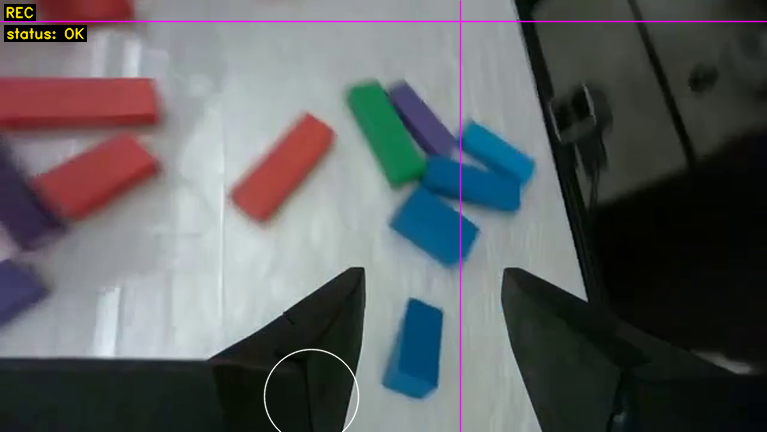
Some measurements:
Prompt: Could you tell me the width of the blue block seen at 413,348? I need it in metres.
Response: Measured across, the blue block seen at 413,348 comes to 0.032 meters.

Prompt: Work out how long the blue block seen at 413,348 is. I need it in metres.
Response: Lengthwise, the blue block seen at 413,348 comes in at around 0.063 meters.

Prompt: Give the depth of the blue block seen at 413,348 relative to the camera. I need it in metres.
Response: Relative to the camera, the blue block seen at 413,348 sits at a depth of 0.261 meters.

